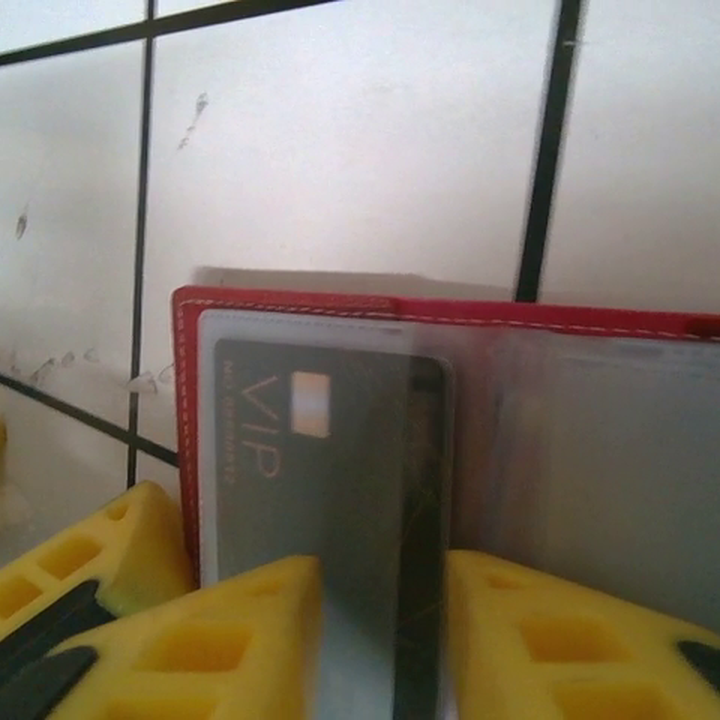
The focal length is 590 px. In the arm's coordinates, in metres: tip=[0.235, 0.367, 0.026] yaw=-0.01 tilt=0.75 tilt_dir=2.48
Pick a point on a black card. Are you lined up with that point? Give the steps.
Black card: at (341, 480)
Going straight down, the gripper lands at: (414, 566)
Gap right in the image ≈ -0.014 m
Gap up in the image ≈ 0.013 m
Image right, in the arm's axes = (cos(yaw), sin(yaw)) = (cos(-0.01), sin(-0.01)) = (1.000, -0.010)
Image up, in the arm's axes = (-sin(yaw), cos(yaw)) = (0.010, 1.000)
Move = gap right × image right + gap up × image up = -0.014 × (1.000, -0.010) + 0.013 × (0.010, 1.000) = (-0.014, 0.013) m
Target = tip + move = (0.235, 0.367) + (-0.014, 0.013) = (0.221, 0.380) m
Distance to move = √((-0.014)² + 0.013²) = 0.019 m
Lined up (within 0.02 m)? 0.019 < 0.02, so yes
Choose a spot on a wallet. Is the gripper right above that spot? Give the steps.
Wallet: at (341, 303)
Going straight down, the gripper lands at: (414, 566)
Gap right in the image ≈ -0.014 m
Gap up in the image ≈ 0.045 m
Image right, in the arm's axes = (cos(yaw), sin(yaw)) = (cos(-0.01), sin(-0.01)) = (1.000, -0.010)
Image up, in the arm's axes = (-sin(yaw), cos(yaw)) = (0.010, 1.000)
Move = gap right × image right + gap up × image up = -0.014 × (1.000, -0.010) + 0.045 × (0.010, 1.000) = (-0.014, 0.045) m
Target = tip + move = (0.235, 0.367) + (-0.014, 0.045) = (0.221, 0.412) m
Distance to move = √((-0.014)² + 0.045²) = 0.047 m
Lined up (within 0.02 m)? 0.047 ≥ 0.02, so no
